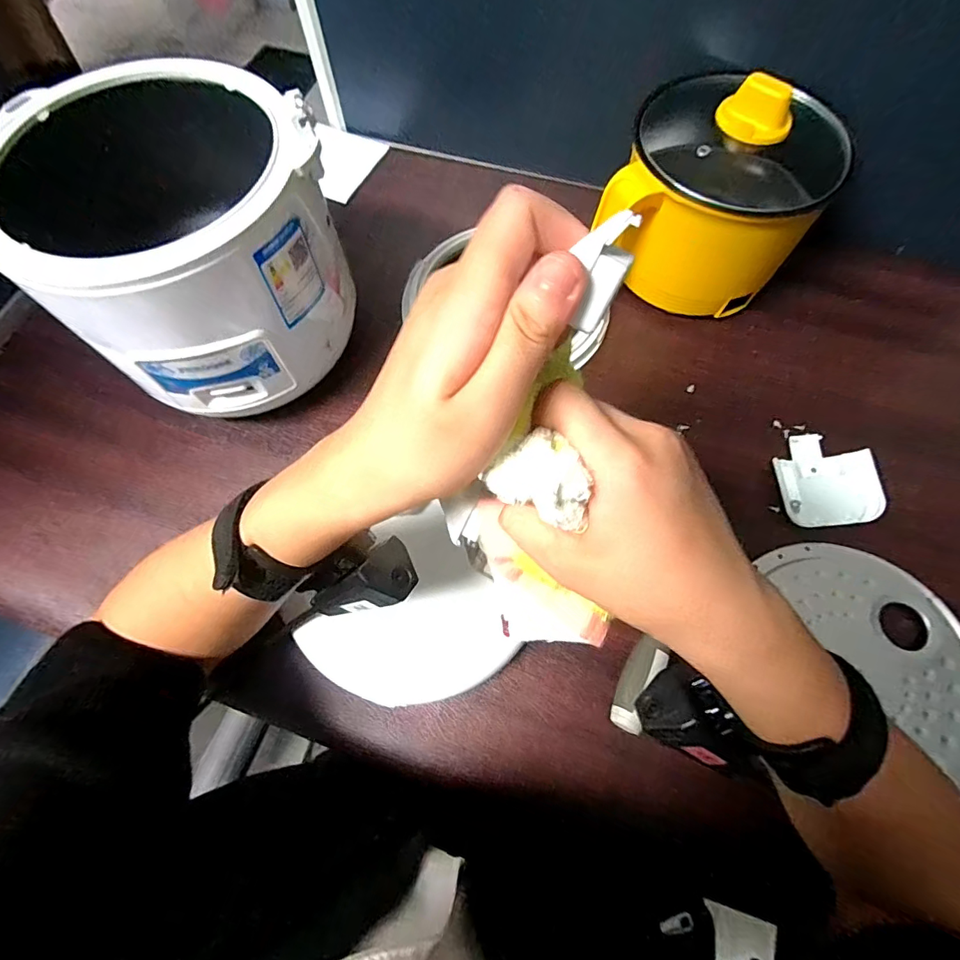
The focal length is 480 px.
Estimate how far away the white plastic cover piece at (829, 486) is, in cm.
39.0
